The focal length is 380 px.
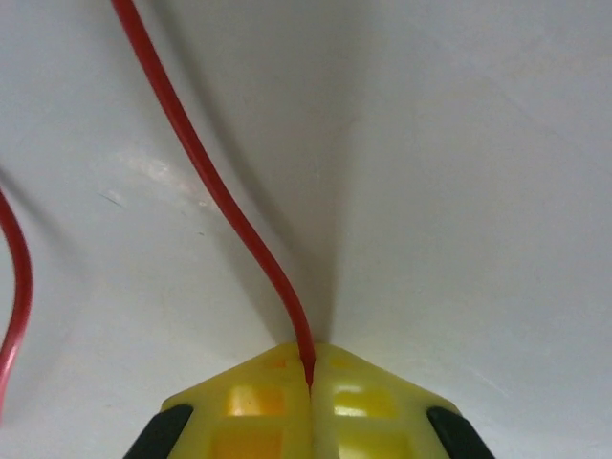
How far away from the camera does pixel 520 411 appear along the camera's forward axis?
9.3 centimetres

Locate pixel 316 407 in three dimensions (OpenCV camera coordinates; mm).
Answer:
(2, 30, 63)

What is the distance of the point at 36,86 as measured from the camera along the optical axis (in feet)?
0.23

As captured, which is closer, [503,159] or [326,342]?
[503,159]

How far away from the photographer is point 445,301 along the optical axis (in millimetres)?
82

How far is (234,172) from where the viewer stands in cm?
7.4

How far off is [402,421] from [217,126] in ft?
0.20

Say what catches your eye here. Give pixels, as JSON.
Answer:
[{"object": "single red cable", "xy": [225, 205]}]

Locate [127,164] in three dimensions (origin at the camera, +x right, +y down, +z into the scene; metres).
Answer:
(-0.036, -0.013, 0.076)

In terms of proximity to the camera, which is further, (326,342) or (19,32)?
(326,342)

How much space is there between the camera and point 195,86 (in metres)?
0.07

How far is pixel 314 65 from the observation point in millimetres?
64

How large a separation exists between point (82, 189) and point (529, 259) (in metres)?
0.09

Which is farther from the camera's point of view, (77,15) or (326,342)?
(326,342)

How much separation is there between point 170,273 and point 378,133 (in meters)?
0.06

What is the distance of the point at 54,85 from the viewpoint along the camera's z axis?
70mm

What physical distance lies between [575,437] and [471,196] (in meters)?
0.07

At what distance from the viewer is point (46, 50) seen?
68 mm
